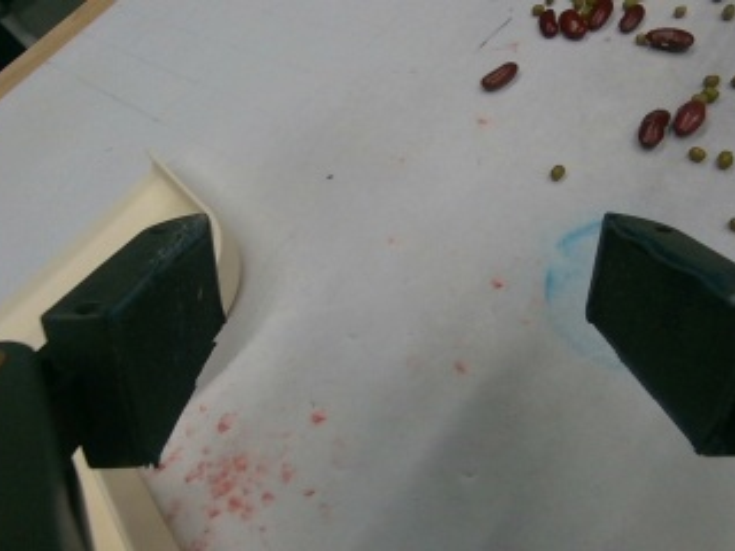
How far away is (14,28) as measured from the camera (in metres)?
1.35

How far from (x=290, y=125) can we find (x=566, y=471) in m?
0.18

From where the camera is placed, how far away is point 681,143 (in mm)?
161

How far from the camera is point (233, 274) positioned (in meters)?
0.18

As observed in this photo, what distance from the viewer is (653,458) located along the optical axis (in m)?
0.12

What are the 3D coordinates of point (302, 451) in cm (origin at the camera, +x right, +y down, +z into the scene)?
(-2.0, 5.3, 15.0)

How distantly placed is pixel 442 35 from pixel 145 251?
0.19 m

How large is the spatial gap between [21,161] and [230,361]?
211 mm

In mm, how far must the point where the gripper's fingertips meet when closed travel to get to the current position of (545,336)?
61

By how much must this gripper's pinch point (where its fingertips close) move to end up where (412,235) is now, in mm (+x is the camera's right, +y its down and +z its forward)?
(9, -10, 69)

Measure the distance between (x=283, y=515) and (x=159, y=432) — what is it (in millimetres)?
75

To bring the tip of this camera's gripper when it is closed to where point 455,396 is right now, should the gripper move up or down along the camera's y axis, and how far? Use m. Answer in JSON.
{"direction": "down", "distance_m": 0.039}

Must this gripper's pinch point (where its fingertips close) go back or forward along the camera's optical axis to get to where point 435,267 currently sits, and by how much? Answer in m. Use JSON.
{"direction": "forward", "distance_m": 0.059}

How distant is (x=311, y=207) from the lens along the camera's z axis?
0.20 metres

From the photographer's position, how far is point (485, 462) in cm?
13.2

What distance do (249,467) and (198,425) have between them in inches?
0.97

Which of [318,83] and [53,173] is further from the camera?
[53,173]

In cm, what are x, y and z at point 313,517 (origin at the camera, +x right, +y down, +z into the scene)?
(-1.5, 6.8, 13.9)

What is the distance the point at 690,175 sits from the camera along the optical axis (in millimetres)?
154

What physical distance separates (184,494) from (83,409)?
0.10m

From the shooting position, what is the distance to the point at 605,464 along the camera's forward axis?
4.84 inches

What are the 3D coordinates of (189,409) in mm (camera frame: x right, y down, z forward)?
(-60, 45, 169)

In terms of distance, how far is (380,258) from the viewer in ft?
0.58

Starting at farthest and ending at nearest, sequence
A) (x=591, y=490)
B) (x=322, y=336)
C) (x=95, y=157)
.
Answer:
(x=95, y=157) → (x=322, y=336) → (x=591, y=490)

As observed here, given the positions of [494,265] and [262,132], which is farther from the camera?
[262,132]

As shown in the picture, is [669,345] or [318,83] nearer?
[669,345]

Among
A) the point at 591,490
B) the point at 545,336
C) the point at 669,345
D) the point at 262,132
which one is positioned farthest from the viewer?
the point at 262,132
